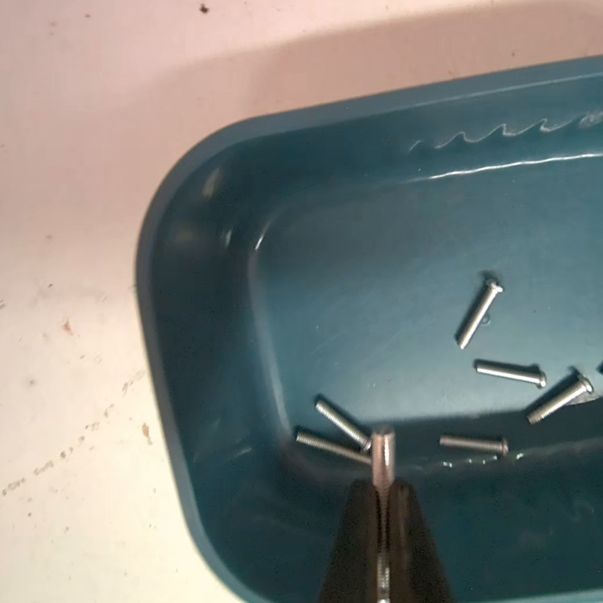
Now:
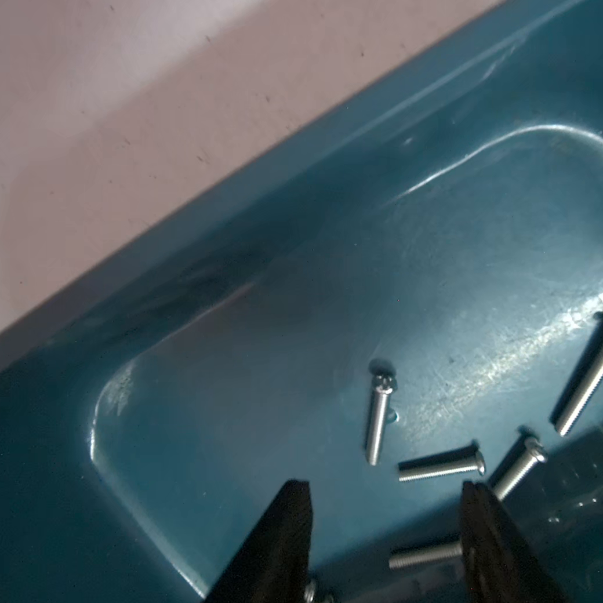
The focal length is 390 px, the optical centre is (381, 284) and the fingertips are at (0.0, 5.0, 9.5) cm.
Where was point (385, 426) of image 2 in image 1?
[481, 322]
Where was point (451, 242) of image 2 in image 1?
[578, 207]
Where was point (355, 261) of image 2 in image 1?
[508, 192]
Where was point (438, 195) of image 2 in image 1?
[582, 171]
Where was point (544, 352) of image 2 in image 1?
out of view
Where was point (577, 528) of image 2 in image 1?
[593, 459]
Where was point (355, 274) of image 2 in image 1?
[503, 201]
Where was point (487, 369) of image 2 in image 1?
[567, 310]
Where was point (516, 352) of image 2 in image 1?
[592, 306]
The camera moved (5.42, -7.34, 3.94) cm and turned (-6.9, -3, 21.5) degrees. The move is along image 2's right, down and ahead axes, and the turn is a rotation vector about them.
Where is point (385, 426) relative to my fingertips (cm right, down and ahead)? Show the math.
Match in image 1: (481, 322)
Lens distortion: small
Without the rotation = (481, 322) rotated by (6.9, 3, -21.5) degrees = (501, 232)
Disparity in y = 232 − 426 = -194 px
Pixels from centre = 232 − 284 = -52 px
Depth = (focal length × move down − pixels from centre × move ahead) ÷ disparity = (390 × (-7.34) − (-52) × 3.94) ÷ (-194) = (-2862.6 − (-204.88)) ÷ (-194) = -2657.72 ÷ (-194) = 13.7 cm
Right of the camera ≈ 0.2 cm
Down from the camera ≈ 4.7 cm
From the fingertips = (right, down, depth) − fingertips = (0.2, 4.7, 13.7) − (0.0, 5.0, 9.5) = (0.2, -0.3, 4.2) cm
Would the fingertips close on that exact spot? no
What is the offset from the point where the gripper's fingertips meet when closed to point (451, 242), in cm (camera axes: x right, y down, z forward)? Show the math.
Match in image 1: (578, 207)
Lens distortion: small
Without the rotation = (578, 207) rotated by (6.9, 3, -21.5) degrees = (559, 78)
Disparity in y = 78 − 242 = -164 px
Pixels from centre = 78 − 284 = -206 px
Depth = (focal length × move down − pixels from centre × move ahead) ÷ disparity = (390 × (-7.34) − (-206) × 3.94) ÷ (-164) = (-2862.6 − (-811.64)) ÷ (-164) = -2050.96 ÷ (-164) = 12.5 cm
Right of the camera = (x − centre x) × depth ÷ focal length = (451 − 381) × 12.5 ÷ 390 = 2.2 cm
Down from the camera = (y − centre y) × depth ÷ focal length = (242 − 284) × 12.5 ÷ 390 = -1.3 cm
From the fingertips = (right, down, depth) − fingertips = (2.2, -1.3, 12.5) − (0.0, 5.0, 9.5) = (2.2, -6.3, 3.0) cm
Would the fingertips close on that exact spot? no
